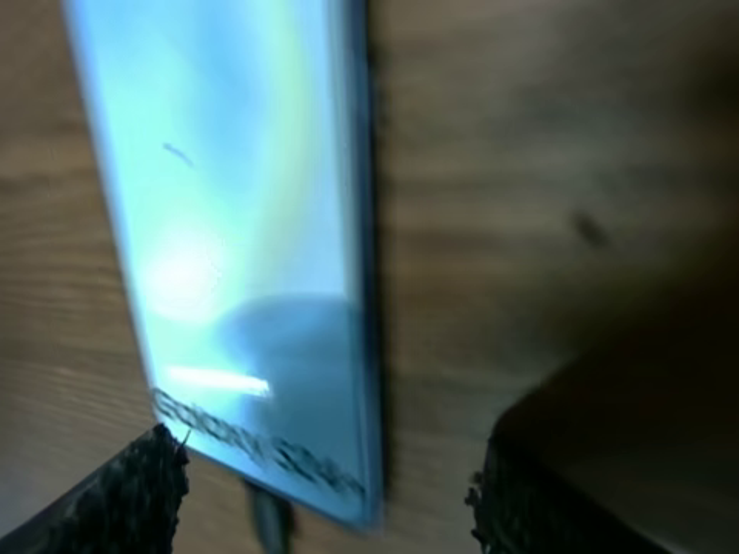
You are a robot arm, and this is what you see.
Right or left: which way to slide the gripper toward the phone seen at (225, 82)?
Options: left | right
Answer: left
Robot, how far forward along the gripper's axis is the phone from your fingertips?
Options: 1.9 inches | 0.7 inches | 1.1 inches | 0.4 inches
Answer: 1.1 inches
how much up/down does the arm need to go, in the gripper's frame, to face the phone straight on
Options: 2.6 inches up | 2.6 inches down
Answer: 2.6 inches up
